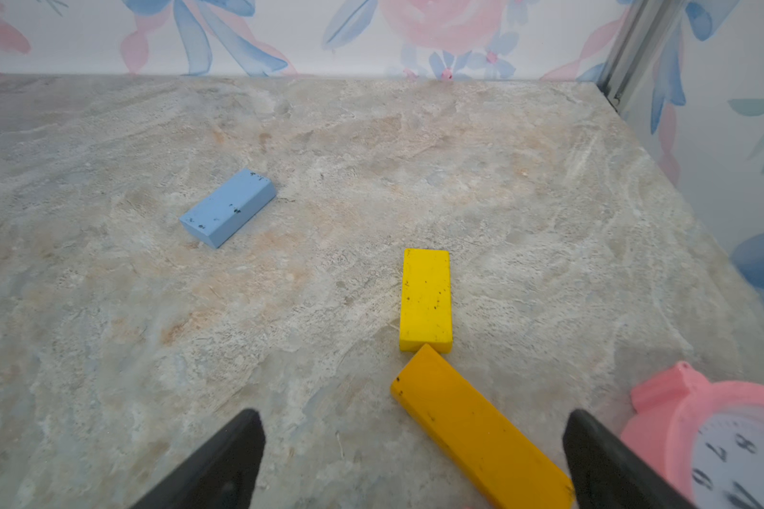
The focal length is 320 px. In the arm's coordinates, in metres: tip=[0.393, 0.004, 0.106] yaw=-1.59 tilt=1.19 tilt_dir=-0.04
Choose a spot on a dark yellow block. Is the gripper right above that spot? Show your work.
Dark yellow block: at (478, 446)
Where the gripper would land: (409, 476)
Offset right in the image ~ 0.032 m
Offset up in the image ~ 0.010 m
Image right, in the arm's axes = (cos(yaw), sin(yaw)) = (cos(-1.59), sin(-1.59)) = (-0.019, -1.000)
Image up, in the arm's axes = (-sin(yaw), cos(yaw)) = (1.000, -0.019)
Move = offset right * image right + offset up * image up = 0.032 * (-0.019, -1.000) + 0.010 * (1.000, -0.019) = (0.009, -0.032) m
Goal = tip + move = (0.393, 0.004) + (0.009, -0.032) = (0.402, -0.028) m
Distance to move = sqrt(0.009**2 + (-0.032)**2) = 0.033 m
Lined up (within 0.02 m)? 0.033 >= 0.02, so no
